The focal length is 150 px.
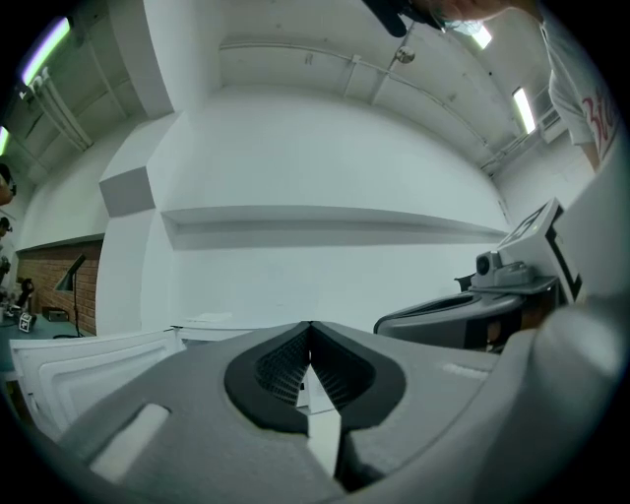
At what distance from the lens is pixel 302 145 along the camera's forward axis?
799mm

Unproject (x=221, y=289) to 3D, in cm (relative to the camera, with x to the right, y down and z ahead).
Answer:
(-43.8, 19.3, 63.4)

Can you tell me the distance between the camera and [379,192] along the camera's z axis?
0.800 m

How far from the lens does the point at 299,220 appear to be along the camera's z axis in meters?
0.810

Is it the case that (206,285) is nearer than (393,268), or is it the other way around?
(206,285)

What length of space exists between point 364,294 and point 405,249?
44.7 cm

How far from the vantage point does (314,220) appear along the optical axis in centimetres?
82.5

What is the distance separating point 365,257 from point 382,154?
0.813 metres

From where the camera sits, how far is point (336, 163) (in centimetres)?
79.8

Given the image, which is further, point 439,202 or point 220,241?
point 439,202

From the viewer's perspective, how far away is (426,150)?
1254 mm

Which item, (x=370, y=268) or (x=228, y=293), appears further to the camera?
(x=370, y=268)

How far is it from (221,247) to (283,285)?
1.223 feet

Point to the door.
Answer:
(80, 355)

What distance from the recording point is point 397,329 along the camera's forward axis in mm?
93

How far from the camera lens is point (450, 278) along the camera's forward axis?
0.958m

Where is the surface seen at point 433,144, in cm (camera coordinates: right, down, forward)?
(159.4, -140.6, 140.2)

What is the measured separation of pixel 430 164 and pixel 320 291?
5.301ft
